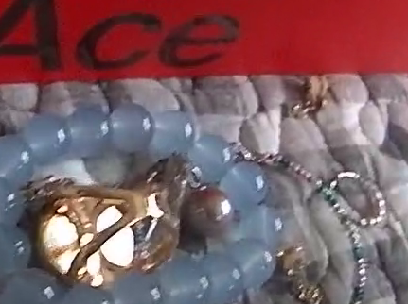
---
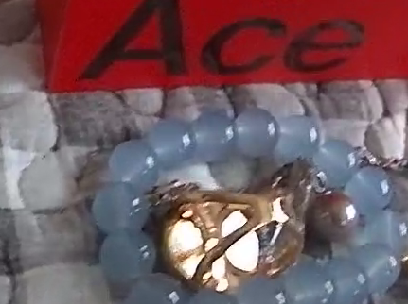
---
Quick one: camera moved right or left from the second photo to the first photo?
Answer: right
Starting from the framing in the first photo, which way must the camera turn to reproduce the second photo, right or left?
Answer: left
